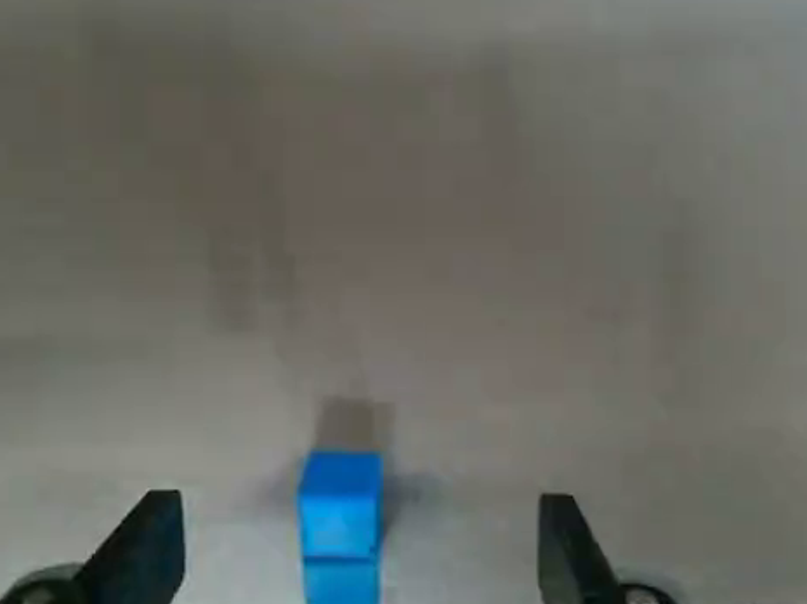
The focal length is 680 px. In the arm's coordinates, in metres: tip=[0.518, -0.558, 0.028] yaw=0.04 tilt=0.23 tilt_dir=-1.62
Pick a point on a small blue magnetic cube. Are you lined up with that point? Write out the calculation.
Small blue magnetic cube: pixel (341, 481)
Where the gripper would land: (374, 434)
Error right in the picture ≈ -0.008 m
Error up in the picture ≈ -0.006 m
Picture right, in the arm's axes = (cos(yaw), sin(yaw)) = (cos(0.04), sin(0.04)) = (0.999, 0.040)
Picture up, in the arm's axes = (-sin(yaw), cos(yaw)) = (-0.040, 0.999)
Move = error right × picture right + error up × picture up = -0.008 × (0.999, 0.040) + (-0.006) × (-0.040, 0.999) = (-0.008, -0.006) m
New position = tip + move = (0.518, -0.558) + (-0.008, -0.006) = (0.510, -0.564) m
Length of the move = √((-0.008)² + (-0.006)²) = 0.010 m
Lined up (within 0.02 m)? 0.010 < 0.02, so yes
